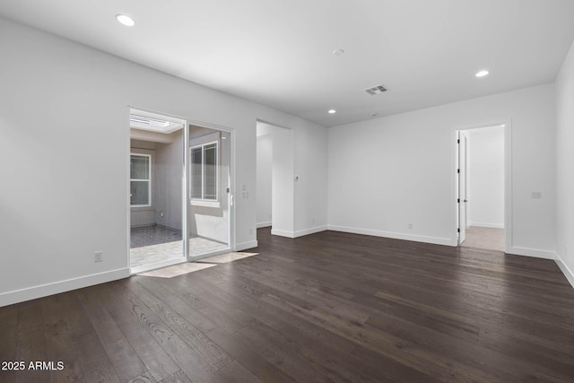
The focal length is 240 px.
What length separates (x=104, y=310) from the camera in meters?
2.41

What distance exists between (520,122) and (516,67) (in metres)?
1.29

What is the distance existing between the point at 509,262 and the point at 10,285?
6.62m

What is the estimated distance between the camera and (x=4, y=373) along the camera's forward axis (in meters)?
1.60

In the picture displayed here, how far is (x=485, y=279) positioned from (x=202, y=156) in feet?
15.1

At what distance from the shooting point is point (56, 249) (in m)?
2.80

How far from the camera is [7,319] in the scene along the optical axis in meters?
2.24

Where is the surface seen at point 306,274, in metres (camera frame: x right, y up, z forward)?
(0.27, -1.16, 3.45)

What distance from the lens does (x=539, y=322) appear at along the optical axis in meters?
2.18

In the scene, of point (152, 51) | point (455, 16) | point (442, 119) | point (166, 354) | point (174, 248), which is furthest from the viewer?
point (442, 119)

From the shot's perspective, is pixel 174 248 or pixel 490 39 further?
pixel 174 248

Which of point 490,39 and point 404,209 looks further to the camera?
point 404,209

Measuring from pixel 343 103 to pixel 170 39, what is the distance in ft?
10.9

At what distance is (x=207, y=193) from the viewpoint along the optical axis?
4402 millimetres

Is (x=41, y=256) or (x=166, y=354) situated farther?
(x=41, y=256)

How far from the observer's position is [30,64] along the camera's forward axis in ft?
8.69

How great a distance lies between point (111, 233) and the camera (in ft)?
10.5

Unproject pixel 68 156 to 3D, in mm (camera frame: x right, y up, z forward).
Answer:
(-2568, 411, 2871)

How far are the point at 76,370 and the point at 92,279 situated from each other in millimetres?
1721

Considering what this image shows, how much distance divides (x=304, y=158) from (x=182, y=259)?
146 inches

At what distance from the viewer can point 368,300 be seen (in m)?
2.64

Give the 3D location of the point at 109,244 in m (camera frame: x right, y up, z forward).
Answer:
(-2.30, -0.69, 3.18)

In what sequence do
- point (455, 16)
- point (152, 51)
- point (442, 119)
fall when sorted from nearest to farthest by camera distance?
point (455, 16)
point (152, 51)
point (442, 119)
